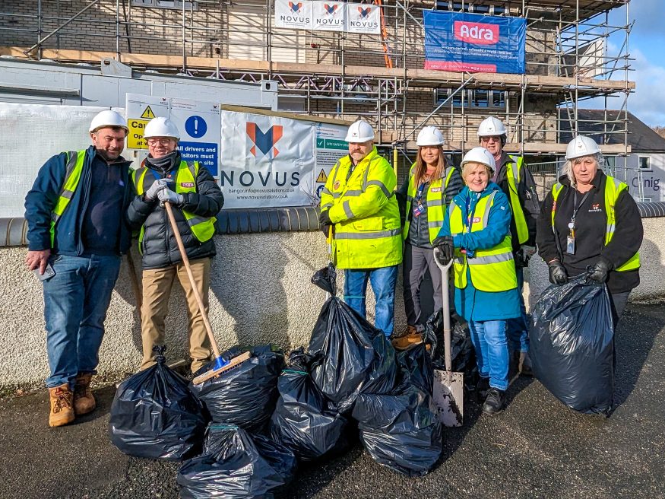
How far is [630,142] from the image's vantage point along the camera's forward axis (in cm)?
2423

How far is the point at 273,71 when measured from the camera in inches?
492

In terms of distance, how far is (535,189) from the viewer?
3736mm

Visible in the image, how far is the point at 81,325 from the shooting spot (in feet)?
10.2

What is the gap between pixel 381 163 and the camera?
3.49 m

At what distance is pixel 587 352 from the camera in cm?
287

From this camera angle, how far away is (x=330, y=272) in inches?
128

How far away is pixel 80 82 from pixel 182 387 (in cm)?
510

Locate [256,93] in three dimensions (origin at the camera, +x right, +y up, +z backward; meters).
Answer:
(-1.12, 2.28, -7.18)

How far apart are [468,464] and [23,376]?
9.56 ft

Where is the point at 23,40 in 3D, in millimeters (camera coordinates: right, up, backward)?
(-7642, 5151, -11985)

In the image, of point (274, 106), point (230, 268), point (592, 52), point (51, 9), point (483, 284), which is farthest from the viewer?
point (592, 52)

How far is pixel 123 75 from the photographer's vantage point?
6.38 m

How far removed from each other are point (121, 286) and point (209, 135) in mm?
1857

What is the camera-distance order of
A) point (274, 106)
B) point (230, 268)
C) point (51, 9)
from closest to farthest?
1. point (230, 268)
2. point (274, 106)
3. point (51, 9)

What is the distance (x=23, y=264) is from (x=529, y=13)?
653 inches

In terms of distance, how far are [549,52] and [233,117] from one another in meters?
14.2

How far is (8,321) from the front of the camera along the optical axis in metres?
3.24

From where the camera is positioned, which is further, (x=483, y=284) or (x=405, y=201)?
(x=405, y=201)

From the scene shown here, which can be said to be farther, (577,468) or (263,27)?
(263,27)

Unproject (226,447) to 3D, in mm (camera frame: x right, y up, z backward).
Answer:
(-473, -886, -2188)

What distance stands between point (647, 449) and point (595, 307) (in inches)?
31.2
